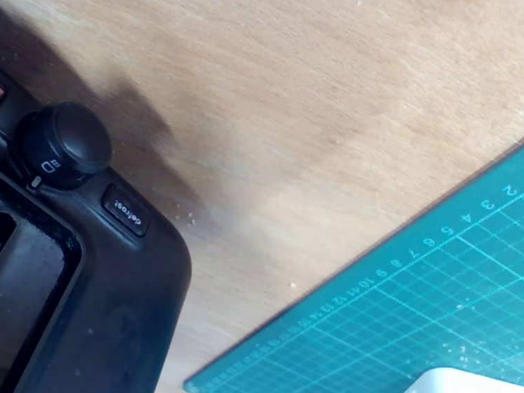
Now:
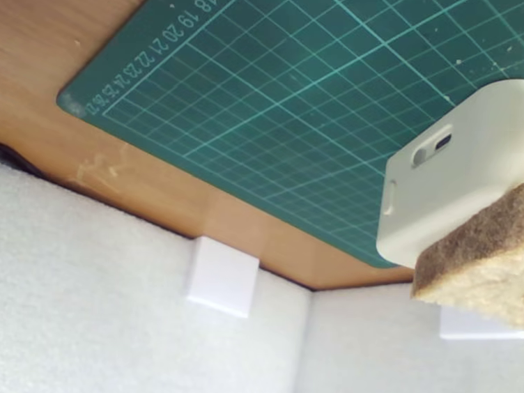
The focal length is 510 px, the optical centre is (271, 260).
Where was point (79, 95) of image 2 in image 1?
[197, 383]
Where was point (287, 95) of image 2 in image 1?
[320, 377]
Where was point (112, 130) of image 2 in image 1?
out of view
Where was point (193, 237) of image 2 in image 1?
out of view
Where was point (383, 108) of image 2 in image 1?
[376, 382]
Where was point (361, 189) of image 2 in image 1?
out of view
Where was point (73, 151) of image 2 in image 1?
out of view
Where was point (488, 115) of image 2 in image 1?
[431, 388]
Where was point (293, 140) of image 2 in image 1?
out of view
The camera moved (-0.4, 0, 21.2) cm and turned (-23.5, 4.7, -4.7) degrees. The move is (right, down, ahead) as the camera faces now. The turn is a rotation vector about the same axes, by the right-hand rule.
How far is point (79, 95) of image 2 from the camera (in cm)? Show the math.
In image 1: (197, 383)
Lens distortion: small
Corrected for the turn = (197, 383) rotated by (23.5, -4.7, 4.7) degrees = (153, 163)
Shift in x = 153 - 79 = 74 px
Pixels from centre = 153 - 271 = -118 px
Depth = (focal length * move right - pixels from centre * move ahead) / shift = (510 * (-0.4) - (-118) * 21.2) / 74 = (-204 - (-2501.6)) / 74 = 2297.6 / 74 = 31.0 cm
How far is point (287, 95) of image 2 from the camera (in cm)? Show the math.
In image 1: (320, 377)
Lens distortion: small
Corrected for the turn = (320, 377) rotated by (23.5, -4.7, 4.7) degrees = (276, 167)
Shift in y = 167 - 95 = 72 px
Pixels from centre = 167 - 260 = -93 px
Depth = (focal length * move down - pixels from centre * move ahead) / shift = (510 * 0 - (-93) * 21.2) / 72 = (0 - (-1971.6)) / 72 = 1971.6 / 72 = 27.4 cm
